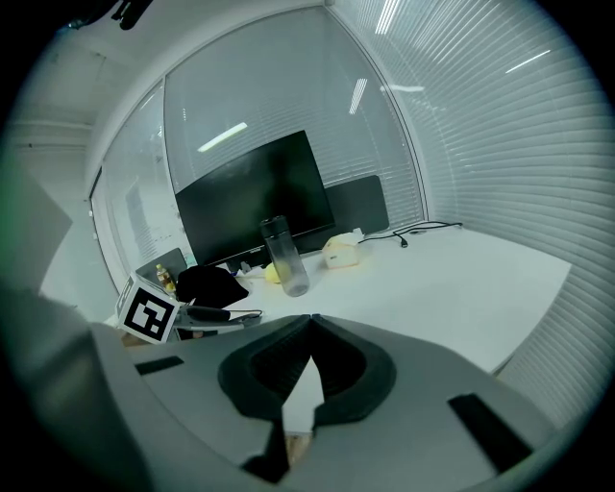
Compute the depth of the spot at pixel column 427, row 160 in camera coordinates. 19.1in
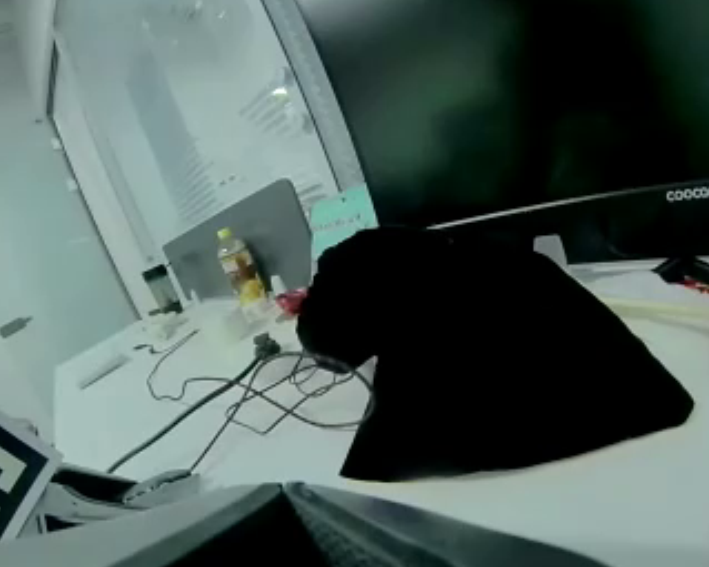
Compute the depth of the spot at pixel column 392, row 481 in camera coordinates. 8.1in
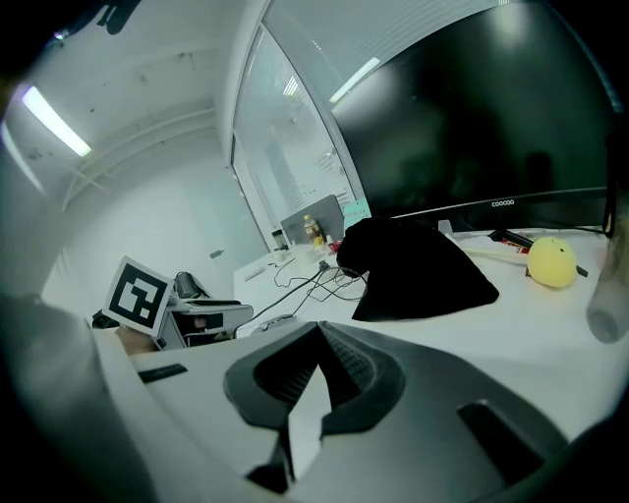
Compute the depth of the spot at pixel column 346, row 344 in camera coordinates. 2.9in
